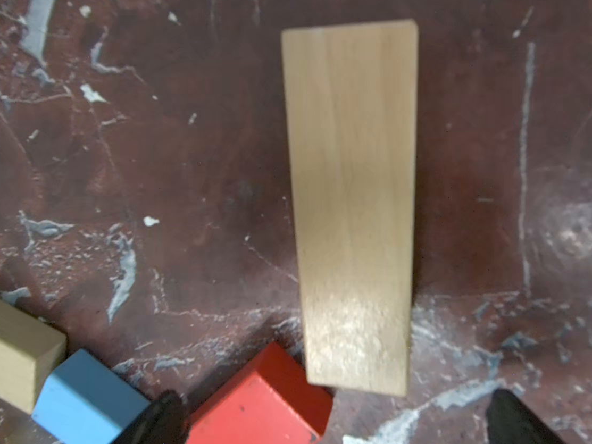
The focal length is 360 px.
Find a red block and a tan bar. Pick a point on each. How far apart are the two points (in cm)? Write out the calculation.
Red block: pixel (252, 424), depth ≈ 11.6 cm
Tan bar: pixel (353, 204), depth ≈ 8.7 cm
Gap across the image ≈ 7.3 cm
Depth gap = 11.6 - 8.7 = 2.9 cm
Distance = sqrt(gap across the image^2 + depth gap^2) = sqrt(7.3^2 + 2.9^2) = 7.9 cm
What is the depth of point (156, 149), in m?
0.11
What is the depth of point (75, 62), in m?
0.11
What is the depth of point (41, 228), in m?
0.13
